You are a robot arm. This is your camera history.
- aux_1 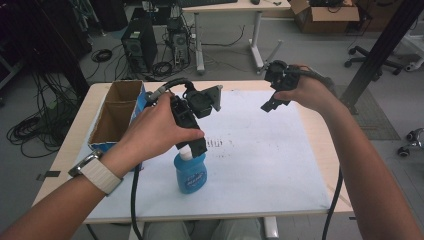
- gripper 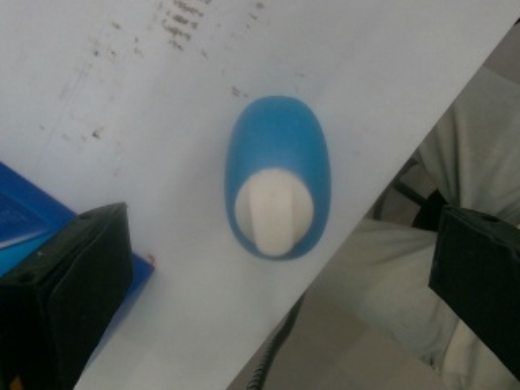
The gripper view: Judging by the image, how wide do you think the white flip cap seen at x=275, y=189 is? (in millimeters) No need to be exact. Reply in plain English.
The estimated width of the white flip cap seen at x=275, y=189 is 32 millimeters.
